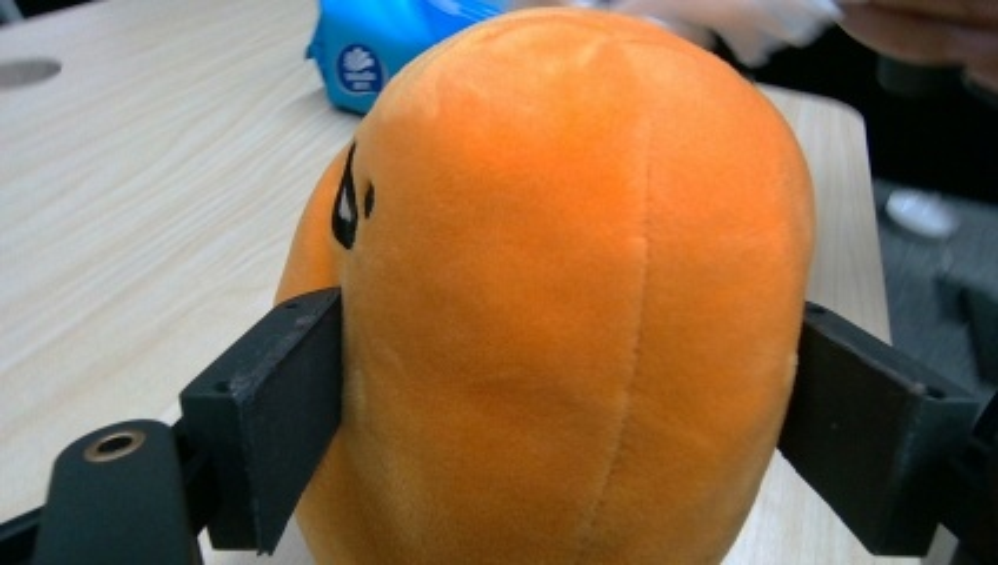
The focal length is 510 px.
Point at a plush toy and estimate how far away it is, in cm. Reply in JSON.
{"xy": [556, 227], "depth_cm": 6.2}
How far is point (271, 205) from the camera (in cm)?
24.6
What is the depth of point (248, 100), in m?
0.317
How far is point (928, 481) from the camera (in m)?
0.064
